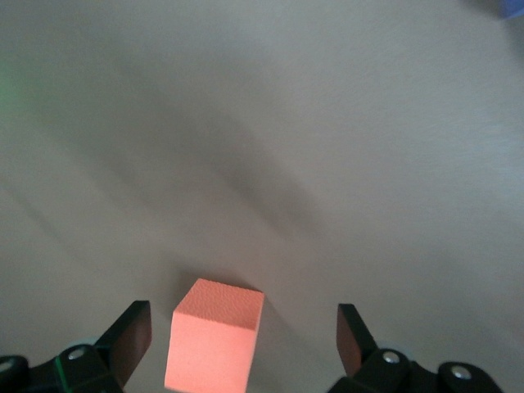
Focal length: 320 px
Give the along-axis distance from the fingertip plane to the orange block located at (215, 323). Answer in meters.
0.047 meters
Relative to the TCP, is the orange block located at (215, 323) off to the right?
nope
